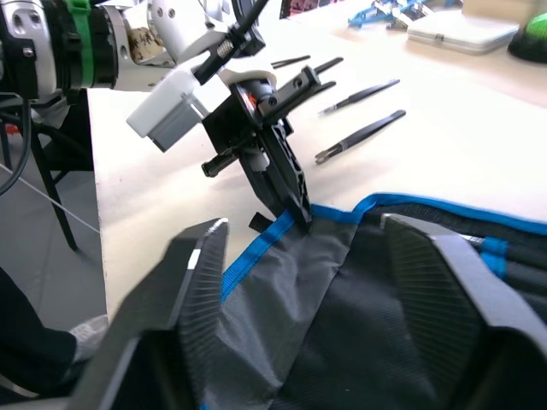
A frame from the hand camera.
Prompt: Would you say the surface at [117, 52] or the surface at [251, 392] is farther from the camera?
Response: the surface at [117, 52]

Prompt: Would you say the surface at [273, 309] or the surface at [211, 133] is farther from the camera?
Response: the surface at [211, 133]

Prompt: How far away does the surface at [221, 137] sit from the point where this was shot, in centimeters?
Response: ~23 cm

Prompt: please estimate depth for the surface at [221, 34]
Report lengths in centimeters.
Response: ~22 cm

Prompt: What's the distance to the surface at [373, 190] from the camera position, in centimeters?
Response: ~24 cm

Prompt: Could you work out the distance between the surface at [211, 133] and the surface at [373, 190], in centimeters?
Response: ~12 cm

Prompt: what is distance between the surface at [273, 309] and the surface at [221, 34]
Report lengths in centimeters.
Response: ~18 cm

